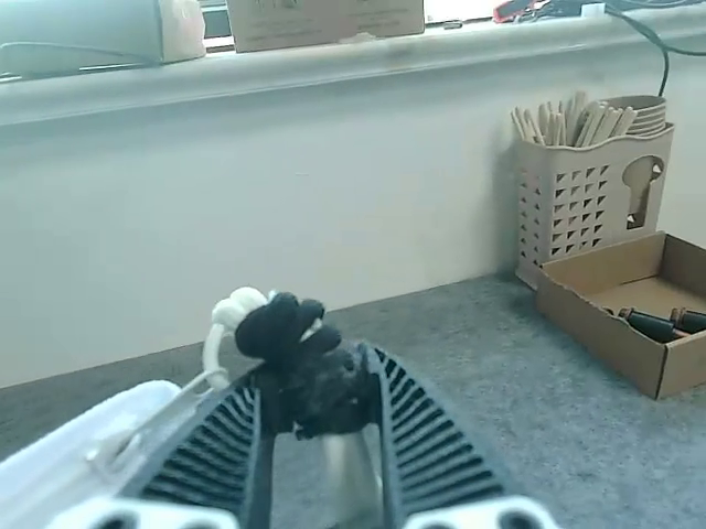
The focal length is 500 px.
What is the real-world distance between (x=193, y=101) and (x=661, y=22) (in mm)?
458

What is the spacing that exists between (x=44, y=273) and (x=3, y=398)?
0.399 ft

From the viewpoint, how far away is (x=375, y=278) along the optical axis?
545 mm

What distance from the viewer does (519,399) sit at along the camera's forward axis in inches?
14.18

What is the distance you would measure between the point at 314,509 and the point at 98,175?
0.312 m

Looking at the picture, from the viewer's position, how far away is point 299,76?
0.428 m

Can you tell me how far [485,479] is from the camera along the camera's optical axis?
8.1 centimetres

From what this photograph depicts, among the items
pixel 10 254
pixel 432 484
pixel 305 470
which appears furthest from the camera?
pixel 10 254

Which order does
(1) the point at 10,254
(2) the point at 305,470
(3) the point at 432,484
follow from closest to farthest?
1. (3) the point at 432,484
2. (2) the point at 305,470
3. (1) the point at 10,254

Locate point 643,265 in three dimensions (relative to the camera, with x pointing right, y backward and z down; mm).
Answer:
(285, -512, 0)

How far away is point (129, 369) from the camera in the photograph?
453 millimetres

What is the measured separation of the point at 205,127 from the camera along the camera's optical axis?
0.427 meters

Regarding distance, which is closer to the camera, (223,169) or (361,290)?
(223,169)

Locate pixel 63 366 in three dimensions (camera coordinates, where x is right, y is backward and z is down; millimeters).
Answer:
(-281, -464, 94)

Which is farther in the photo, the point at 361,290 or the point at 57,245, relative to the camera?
the point at 361,290

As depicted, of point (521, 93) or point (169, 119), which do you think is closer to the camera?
point (169, 119)

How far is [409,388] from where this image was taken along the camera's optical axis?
0.351 feet

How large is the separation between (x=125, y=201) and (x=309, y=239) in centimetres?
17.1

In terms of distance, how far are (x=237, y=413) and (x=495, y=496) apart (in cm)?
5.0

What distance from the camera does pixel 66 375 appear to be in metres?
0.459

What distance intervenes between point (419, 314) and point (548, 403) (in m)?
0.152

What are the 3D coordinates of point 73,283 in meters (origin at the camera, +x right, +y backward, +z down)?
(-0.257, -0.439, 0.017)

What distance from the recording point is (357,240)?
1.728ft
